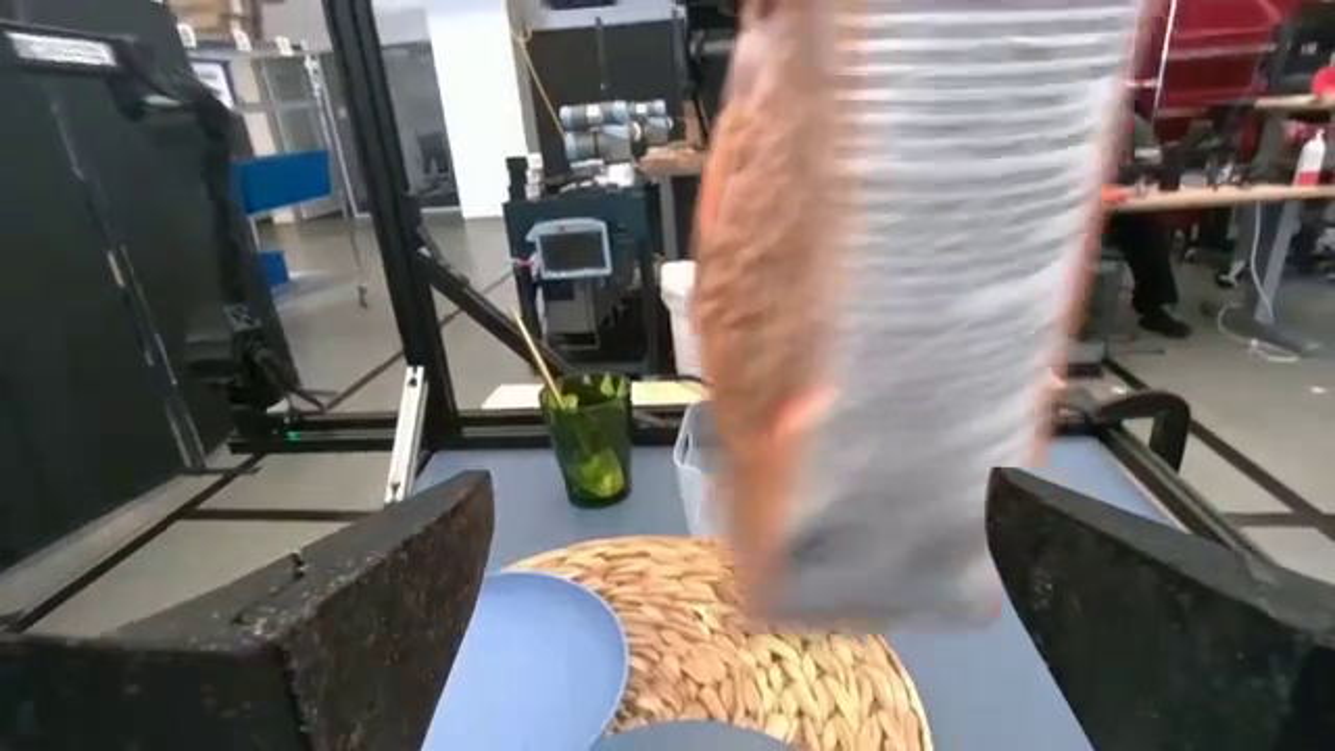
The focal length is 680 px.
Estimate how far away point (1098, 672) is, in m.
0.081
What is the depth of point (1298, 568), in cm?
163.1
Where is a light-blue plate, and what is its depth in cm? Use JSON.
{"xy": [535, 687], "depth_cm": 42.3}
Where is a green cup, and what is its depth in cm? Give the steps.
Location: (587, 416)
Opposite edges: (584, 376), (588, 506)
Span in the image = sqrt((588 - 584)^2 + (506 - 376)^2) = 130 px
True span: about 12.7 cm
Distance from the camera = focal length * true span / span in the image = 680 * 12.7 / 130 = 66.4 cm
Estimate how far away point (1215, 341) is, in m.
2.952
